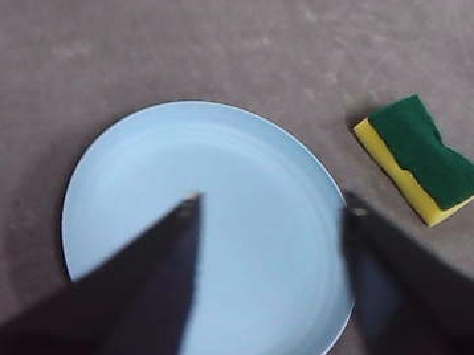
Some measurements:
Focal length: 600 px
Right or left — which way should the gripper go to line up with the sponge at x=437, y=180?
Right
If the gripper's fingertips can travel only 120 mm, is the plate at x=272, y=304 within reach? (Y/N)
N
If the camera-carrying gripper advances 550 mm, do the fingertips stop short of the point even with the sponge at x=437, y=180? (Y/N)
N
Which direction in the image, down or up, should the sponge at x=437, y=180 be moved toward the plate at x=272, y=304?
Down
